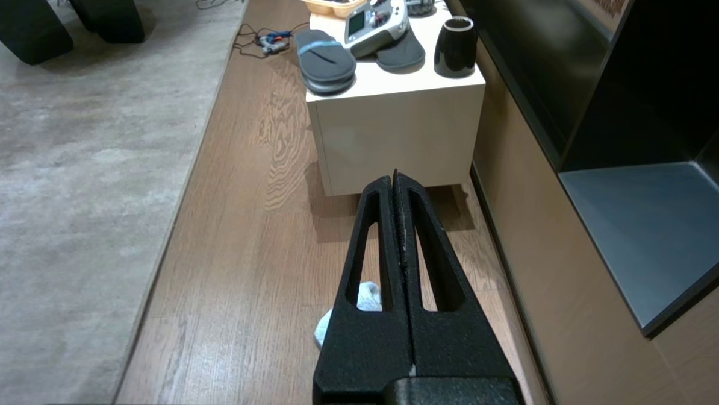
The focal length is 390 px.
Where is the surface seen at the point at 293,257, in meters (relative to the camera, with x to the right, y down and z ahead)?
(-0.176, 0.142, 1.021)

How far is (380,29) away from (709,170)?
65.4cm

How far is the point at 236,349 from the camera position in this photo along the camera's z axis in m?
0.867

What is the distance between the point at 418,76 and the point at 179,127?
99.8cm

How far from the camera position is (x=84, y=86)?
1673mm

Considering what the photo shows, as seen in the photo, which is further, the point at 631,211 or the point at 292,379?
the point at 292,379

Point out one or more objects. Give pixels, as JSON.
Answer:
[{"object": "cloth", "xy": [366, 299]}]

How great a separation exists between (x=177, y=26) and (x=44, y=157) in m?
1.007

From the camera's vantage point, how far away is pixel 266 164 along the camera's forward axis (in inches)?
50.15

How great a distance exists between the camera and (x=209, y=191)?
3.959ft

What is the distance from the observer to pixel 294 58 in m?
1.722

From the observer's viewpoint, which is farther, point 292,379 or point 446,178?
point 446,178

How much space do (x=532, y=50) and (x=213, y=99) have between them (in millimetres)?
1221

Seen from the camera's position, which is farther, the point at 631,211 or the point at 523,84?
the point at 523,84

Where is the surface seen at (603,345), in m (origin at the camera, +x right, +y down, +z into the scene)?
(0.357, 0.209, 0.560)

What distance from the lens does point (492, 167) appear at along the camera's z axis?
3.189ft

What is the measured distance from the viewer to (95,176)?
1284 mm

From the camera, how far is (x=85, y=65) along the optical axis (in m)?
1.797
